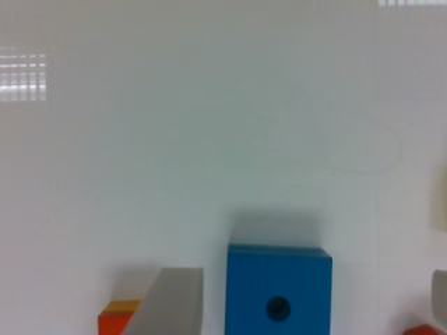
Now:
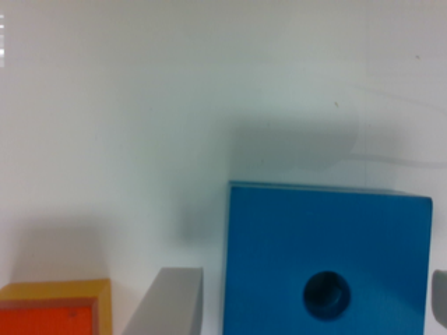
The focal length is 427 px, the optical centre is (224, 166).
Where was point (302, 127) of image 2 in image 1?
[269, 213]
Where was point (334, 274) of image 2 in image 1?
[283, 297]
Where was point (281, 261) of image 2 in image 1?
[254, 291]
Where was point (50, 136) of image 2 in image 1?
[132, 220]
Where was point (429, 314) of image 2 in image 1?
[345, 320]
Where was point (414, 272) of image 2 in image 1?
[323, 297]
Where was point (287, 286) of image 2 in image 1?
[257, 304]
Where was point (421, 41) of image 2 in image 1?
[335, 165]
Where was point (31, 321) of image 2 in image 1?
[127, 321]
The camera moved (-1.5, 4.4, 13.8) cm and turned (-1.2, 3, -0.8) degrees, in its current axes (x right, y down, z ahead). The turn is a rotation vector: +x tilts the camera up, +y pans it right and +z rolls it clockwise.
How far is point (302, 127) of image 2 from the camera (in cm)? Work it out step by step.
In image 1: (269, 213)
Lens distortion: small
Corrected for the turn = (269, 213) rotated by (1.2, -3, 0.8) degrees = (246, 204)
Shift in y = 204 - 127 = 77 px
Pixels from centre = 204 - 166 = 38 px
Depth = (focal length * move down - pixels from centre * move ahead) / shift = (427 * 4.4 - 38 * 13.8) / 77 = (1878.8 - 524.4) / 77 = 1354.4 / 77 = 17.6 cm
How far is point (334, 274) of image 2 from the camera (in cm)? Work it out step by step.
In image 1: (283, 297)
Lens distortion: small
Corrected for the turn = (283, 297) rotated by (1.2, -3, 0.8) degrees = (258, 287)
Shift in x = 258 - 334 = -76 px
Pixels from centre = 258 - 224 = 34 px
Depth = (focal length * move right - pixels from centre * move ahead) / shift = (427 * (-1.5) - 34 * 13.8) / (-76) = (-640.5 - 469.2) / (-76) = -1109.7 / (-76) = 14.6 cm
